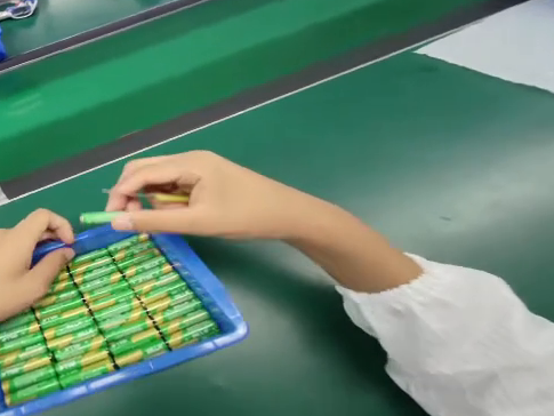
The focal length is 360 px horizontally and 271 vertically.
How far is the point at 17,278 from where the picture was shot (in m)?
0.236

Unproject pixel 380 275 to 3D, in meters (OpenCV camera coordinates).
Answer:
(0.053, 0.052, 0.312)

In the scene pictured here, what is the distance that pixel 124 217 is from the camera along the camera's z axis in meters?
0.258

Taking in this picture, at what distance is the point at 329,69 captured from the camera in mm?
613

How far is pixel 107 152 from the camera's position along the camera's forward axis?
453 mm

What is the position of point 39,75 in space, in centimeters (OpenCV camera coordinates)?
(-33.0, -28.3, 49.5)

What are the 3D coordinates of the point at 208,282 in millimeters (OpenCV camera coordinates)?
(-45, 76, 315)

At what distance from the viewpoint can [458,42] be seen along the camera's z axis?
666 mm

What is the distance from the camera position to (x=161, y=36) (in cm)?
60.6

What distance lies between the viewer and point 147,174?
0.269 meters

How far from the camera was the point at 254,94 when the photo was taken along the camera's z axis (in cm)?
56.0

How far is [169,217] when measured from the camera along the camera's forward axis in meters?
0.265
